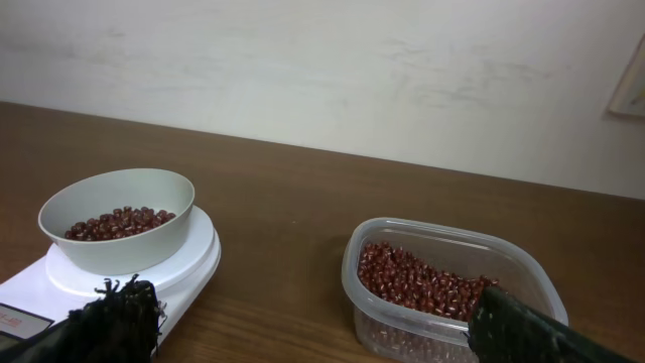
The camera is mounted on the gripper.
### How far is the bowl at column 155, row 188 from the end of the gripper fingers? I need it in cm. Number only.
30.1

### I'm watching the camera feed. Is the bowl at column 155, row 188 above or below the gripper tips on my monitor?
above

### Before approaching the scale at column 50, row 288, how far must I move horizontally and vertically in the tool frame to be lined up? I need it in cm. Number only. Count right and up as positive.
(-22.8, -12.5)

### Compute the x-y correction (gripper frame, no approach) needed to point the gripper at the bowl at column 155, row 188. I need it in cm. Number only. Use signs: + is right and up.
(-17.3, -7.7)

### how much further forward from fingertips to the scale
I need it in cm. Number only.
13.7

